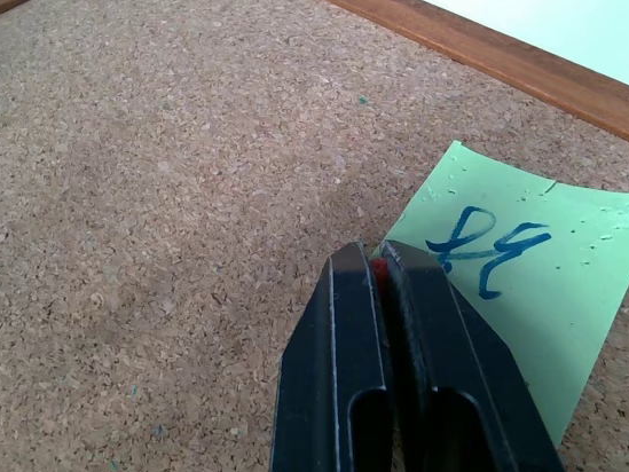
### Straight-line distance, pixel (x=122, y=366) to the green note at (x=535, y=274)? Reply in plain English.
Just about 9.3 cm.

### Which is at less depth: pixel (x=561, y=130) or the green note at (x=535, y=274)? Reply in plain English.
Should be the green note at (x=535, y=274).

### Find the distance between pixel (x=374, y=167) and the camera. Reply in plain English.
Its depth is about 12.3 cm.

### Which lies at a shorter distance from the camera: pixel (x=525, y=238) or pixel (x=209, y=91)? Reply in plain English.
Looks like pixel (x=525, y=238).

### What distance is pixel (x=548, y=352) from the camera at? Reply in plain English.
Estimated at 9.0 cm.

